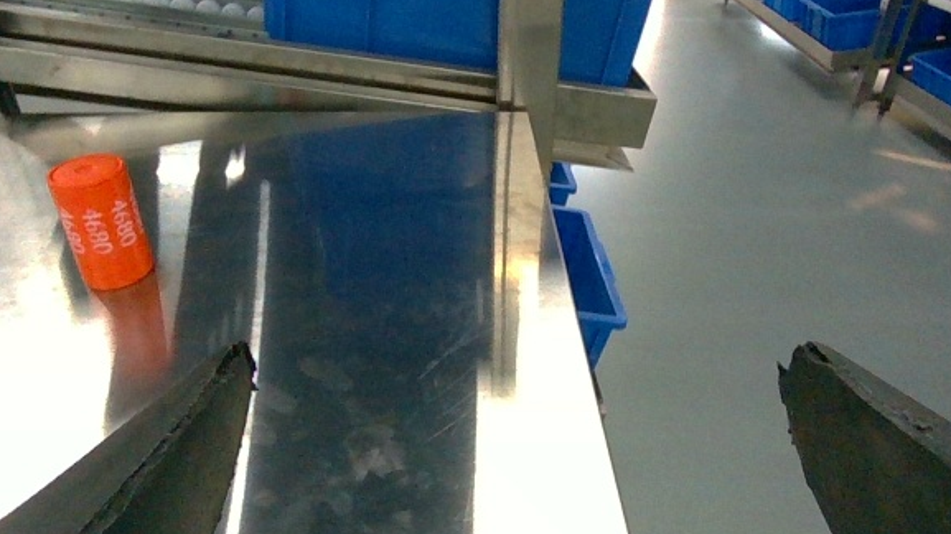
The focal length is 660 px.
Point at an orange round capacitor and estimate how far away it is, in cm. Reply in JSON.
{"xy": [89, 187], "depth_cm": 41.7}
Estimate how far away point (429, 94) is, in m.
0.779
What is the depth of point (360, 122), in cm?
72.1
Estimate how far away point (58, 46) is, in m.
0.739
